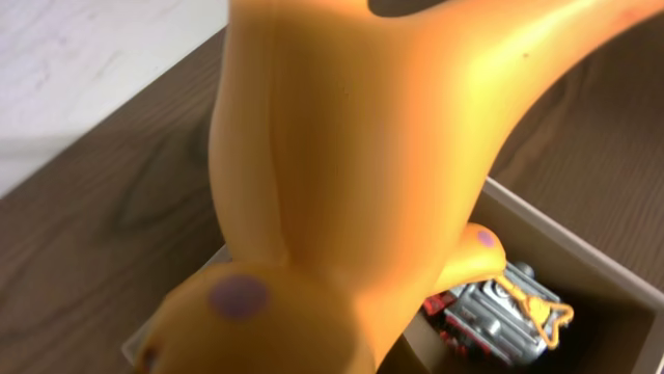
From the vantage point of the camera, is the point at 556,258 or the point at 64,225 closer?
the point at 556,258

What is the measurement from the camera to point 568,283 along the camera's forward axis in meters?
0.192

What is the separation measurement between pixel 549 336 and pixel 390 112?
182 mm

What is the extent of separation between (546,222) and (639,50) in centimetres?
32.8

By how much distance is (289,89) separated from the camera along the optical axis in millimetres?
62

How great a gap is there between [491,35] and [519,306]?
0.172 m

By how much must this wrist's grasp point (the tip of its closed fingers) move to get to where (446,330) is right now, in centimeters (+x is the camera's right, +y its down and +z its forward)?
(7.6, 6.3, 13.2)

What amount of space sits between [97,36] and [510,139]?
0.381 metres

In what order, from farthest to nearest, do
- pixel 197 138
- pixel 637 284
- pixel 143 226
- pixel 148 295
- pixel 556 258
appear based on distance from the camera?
pixel 197 138 > pixel 143 226 > pixel 148 295 > pixel 556 258 > pixel 637 284

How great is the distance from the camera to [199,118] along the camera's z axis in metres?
0.334

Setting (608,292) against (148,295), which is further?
(148,295)

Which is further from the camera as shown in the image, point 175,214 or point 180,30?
point 180,30

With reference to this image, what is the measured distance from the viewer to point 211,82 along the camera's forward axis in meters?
0.354

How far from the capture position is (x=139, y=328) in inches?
9.93

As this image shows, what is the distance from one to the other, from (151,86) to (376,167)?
0.365m

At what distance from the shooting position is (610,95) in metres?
0.337

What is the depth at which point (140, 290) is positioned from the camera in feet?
0.869

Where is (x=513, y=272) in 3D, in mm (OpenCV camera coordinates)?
(103, 49, 194)

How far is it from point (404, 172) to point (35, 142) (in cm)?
36.3

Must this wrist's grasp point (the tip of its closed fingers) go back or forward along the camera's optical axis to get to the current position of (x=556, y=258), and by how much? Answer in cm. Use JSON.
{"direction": "forward", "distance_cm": 9.0}

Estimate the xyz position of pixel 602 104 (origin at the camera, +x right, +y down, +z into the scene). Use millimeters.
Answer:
(266, -84, 332)

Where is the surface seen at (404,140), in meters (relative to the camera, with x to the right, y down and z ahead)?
(0.013, -0.009, 0.063)

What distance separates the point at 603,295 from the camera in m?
0.179

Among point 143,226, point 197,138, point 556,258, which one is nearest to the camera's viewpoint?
point 556,258

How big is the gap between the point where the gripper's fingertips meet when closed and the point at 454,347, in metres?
0.184

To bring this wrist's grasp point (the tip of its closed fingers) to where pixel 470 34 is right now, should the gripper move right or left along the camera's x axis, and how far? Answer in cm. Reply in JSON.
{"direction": "right", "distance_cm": 2.6}

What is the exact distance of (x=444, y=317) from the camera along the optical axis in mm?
224
